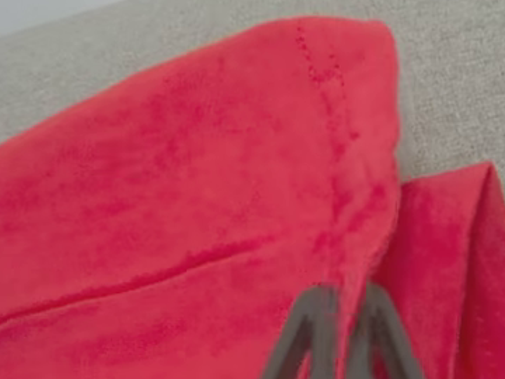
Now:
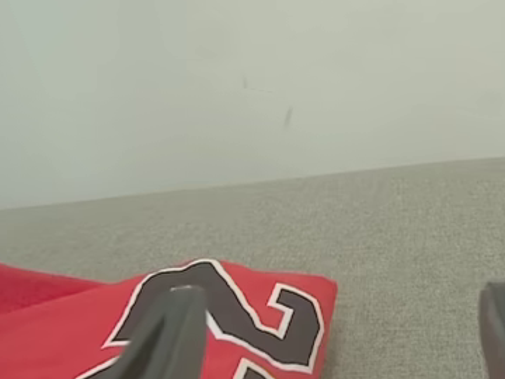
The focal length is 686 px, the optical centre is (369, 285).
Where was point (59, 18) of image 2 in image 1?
out of view
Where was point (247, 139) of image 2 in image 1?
out of view
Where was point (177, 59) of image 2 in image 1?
out of view
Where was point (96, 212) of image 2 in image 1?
out of view
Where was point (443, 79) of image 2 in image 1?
out of view
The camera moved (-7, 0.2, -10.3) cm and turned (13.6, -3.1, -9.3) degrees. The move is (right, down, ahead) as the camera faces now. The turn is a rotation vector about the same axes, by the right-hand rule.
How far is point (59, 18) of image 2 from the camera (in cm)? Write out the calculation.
In image 1: out of view, so can't triangulate
Estimated depth: about 59.5 cm
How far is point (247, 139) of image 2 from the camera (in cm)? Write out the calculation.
In image 1: out of view, so can't triangulate
Estimated depth: about 64.0 cm
